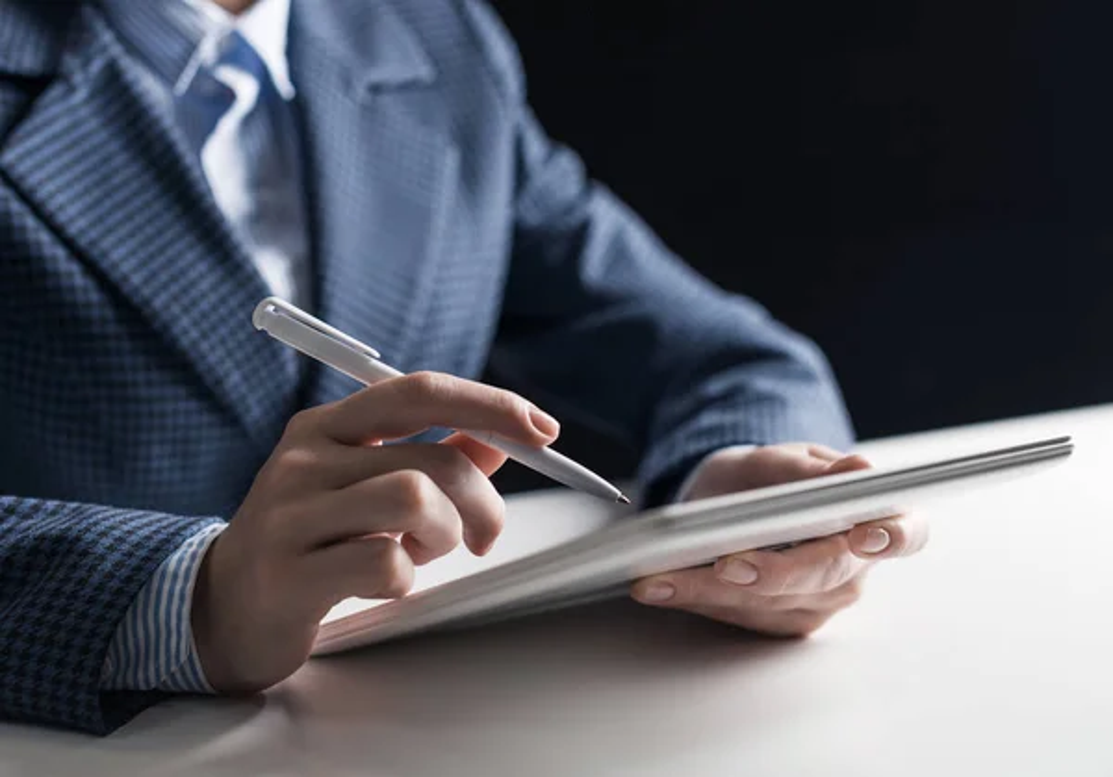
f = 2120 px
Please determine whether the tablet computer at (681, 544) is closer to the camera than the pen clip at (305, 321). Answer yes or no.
Yes
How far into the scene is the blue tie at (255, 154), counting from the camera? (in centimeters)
97.4 cm
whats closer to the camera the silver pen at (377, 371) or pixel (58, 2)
The silver pen at (377, 371)
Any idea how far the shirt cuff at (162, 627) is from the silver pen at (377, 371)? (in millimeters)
111 mm
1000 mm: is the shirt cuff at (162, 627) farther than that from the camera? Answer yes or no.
No
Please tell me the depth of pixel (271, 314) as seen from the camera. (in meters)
0.708 m
